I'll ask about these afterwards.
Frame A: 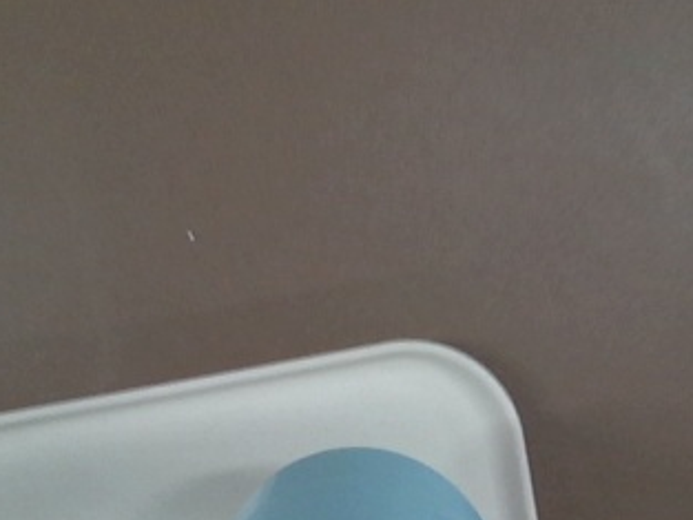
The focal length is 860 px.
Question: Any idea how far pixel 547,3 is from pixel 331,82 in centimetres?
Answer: 7.0 cm

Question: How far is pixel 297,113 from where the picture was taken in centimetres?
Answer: 26.7 cm

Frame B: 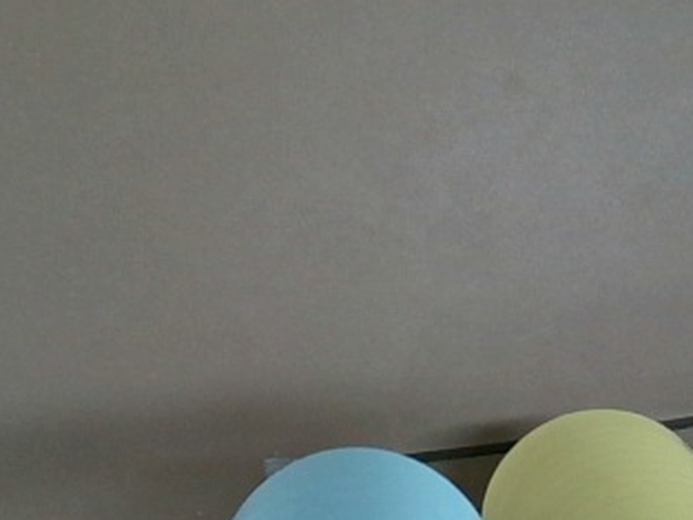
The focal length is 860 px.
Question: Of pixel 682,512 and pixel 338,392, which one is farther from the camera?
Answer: Pixel 338,392

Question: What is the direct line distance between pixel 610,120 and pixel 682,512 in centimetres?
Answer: 20.0 cm

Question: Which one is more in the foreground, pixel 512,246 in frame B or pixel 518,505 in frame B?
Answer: Pixel 518,505 in frame B

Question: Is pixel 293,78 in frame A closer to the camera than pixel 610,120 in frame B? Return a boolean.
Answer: True

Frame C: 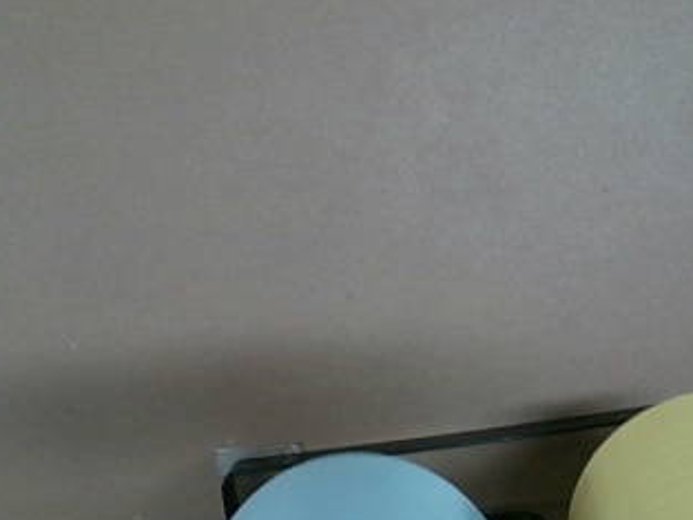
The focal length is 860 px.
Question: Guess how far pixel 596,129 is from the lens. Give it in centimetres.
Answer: 27.3 cm

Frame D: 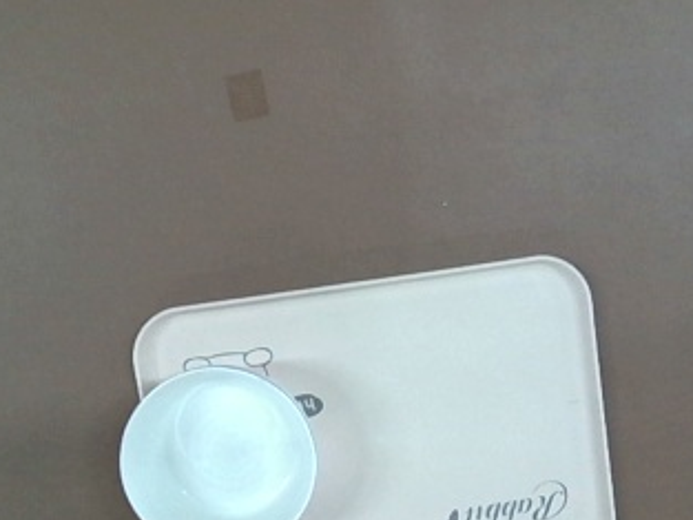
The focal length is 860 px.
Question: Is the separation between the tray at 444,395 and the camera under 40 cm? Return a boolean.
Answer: False

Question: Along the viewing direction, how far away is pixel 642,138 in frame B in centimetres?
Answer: 34.9 cm

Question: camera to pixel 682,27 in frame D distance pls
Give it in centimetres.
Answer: 57.2 cm

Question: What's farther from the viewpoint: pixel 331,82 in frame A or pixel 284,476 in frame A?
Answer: Pixel 331,82 in frame A

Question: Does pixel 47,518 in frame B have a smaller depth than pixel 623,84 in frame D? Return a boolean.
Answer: True

